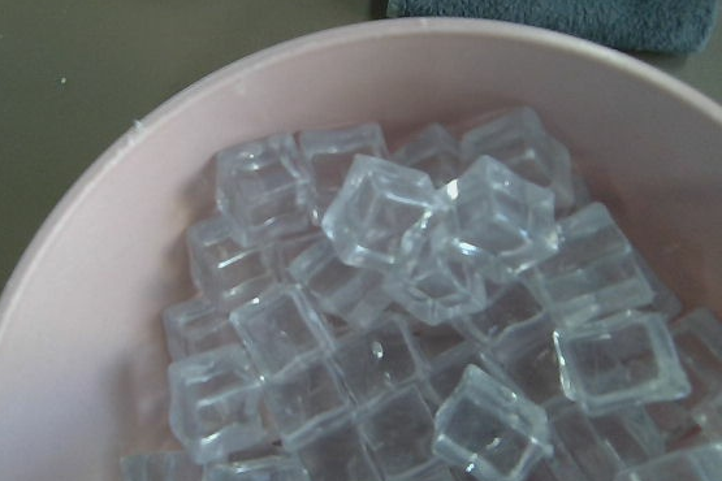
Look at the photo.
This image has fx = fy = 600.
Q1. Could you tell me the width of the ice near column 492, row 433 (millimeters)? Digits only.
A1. 27

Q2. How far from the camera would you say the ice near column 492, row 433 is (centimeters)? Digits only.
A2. 16

